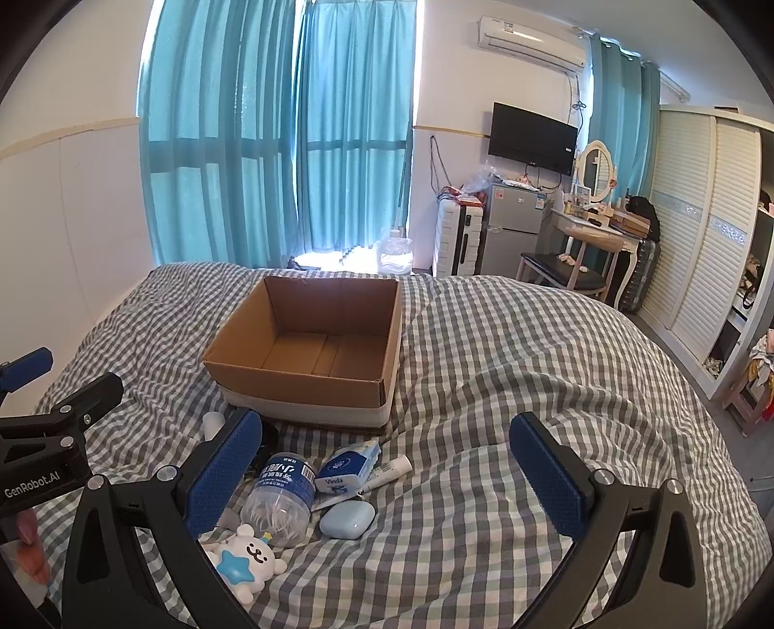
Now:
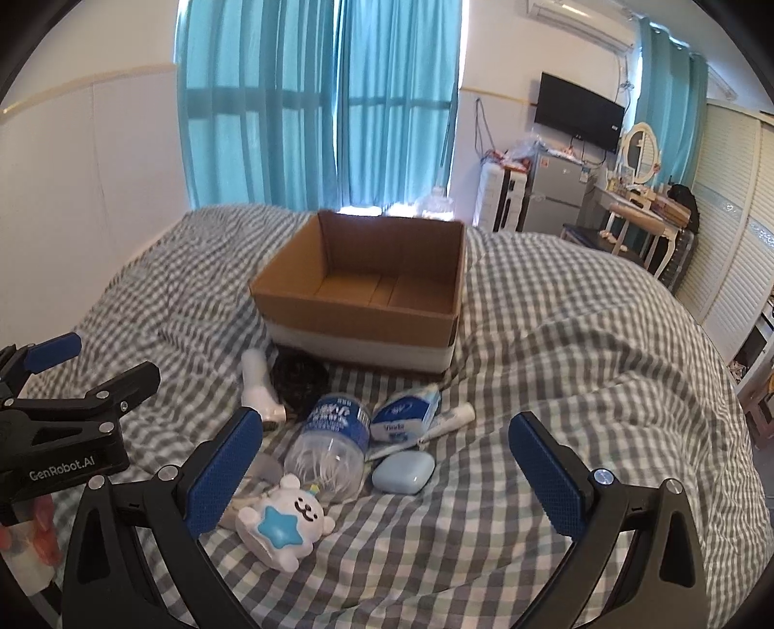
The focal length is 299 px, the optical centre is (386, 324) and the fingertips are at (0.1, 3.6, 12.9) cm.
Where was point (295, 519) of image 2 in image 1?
[247, 561]
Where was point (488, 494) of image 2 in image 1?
[416, 539]
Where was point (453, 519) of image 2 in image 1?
[380, 562]
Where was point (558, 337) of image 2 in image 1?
[493, 385]
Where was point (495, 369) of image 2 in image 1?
[432, 421]
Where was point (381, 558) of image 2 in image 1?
[322, 594]
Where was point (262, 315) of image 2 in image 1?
[217, 382]
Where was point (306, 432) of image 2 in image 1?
[257, 488]
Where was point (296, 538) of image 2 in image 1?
[248, 576]
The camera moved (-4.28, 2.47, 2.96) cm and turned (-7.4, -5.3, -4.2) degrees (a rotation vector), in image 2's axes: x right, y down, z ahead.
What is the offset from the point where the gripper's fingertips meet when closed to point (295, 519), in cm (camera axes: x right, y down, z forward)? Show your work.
In image 1: (247, 561)
Lens distortion: too large to triangulate
Estimated depth ≈ 15.9 cm
Right of the camera ≈ -6.0 cm
Down from the camera ≈ 12.8 cm
Offset = (right, down, depth) − fingertips = (-6.0, 12.8, 15.9) − (0.1, 3.6, 12.9) = (-6.1, 9.2, 3.0) cm
Between the fingers? no
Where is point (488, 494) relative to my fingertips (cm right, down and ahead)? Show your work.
In image 1: (416, 539)
Lens distortion: too large to triangulate
Estimated depth ≈ 18.1 cm
Right of the camera ≈ 7.3 cm
Down from the camera ≈ 12.2 cm
Offset = (right, down, depth) − fingertips = (7.3, 12.2, 18.1) − (0.1, 3.6, 12.9) = (7.2, 8.6, 5.2) cm
Between the fingers? no
